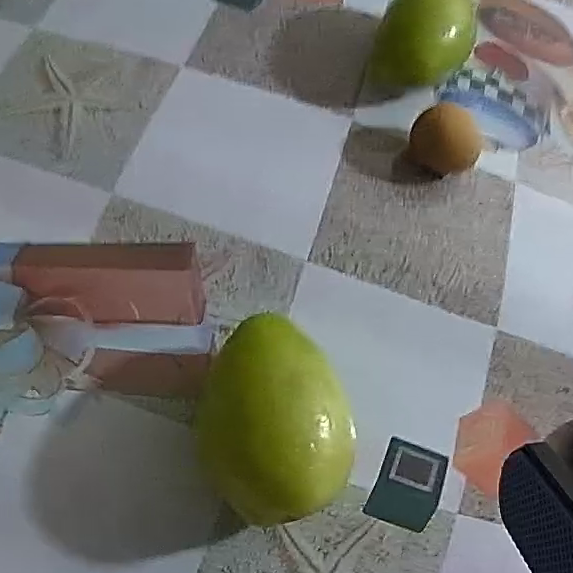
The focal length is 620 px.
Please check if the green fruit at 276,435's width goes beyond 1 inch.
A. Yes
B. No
A
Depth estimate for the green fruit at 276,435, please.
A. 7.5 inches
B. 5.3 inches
B
